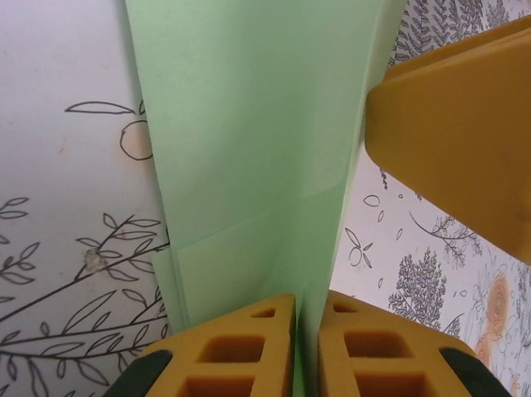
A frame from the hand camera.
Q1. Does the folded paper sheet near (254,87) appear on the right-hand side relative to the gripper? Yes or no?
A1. No.

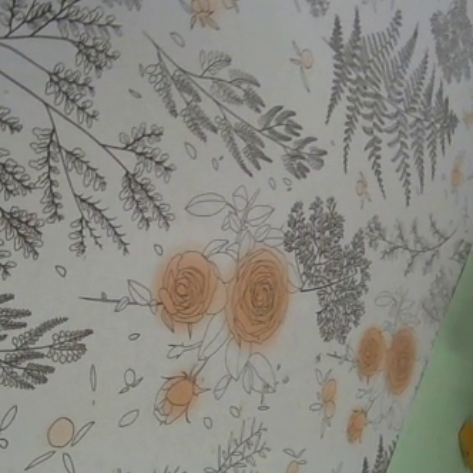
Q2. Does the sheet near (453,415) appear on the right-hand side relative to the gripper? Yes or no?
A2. Yes.

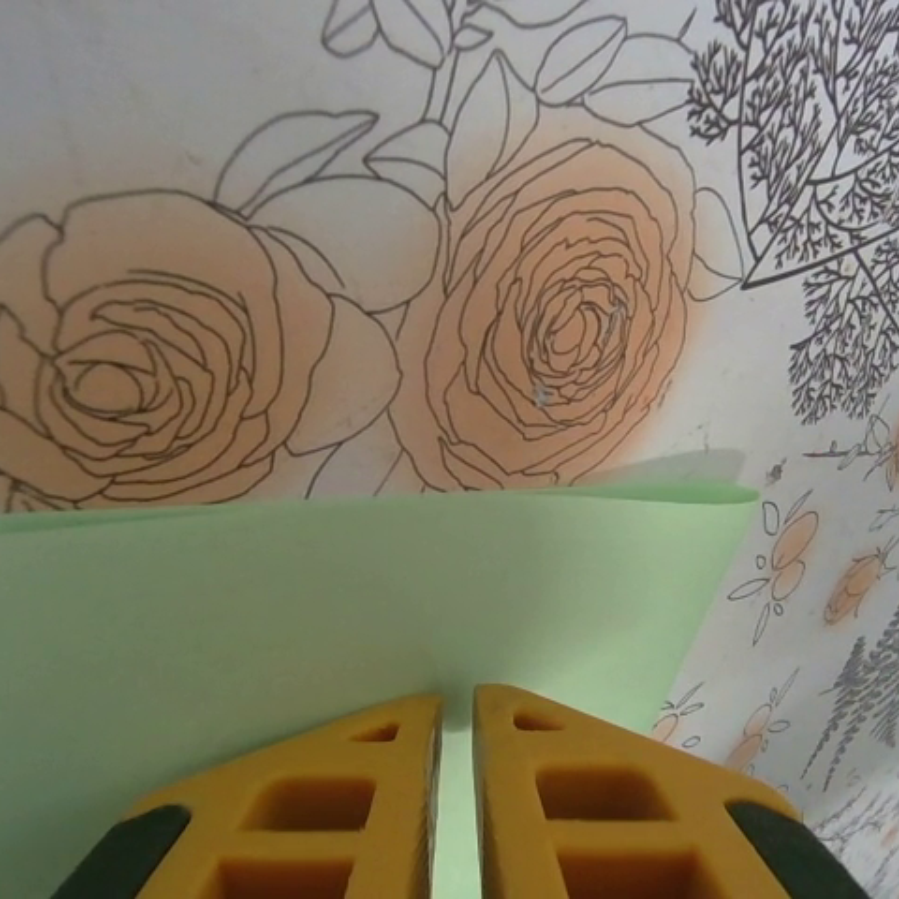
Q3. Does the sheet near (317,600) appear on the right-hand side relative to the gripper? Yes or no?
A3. No.

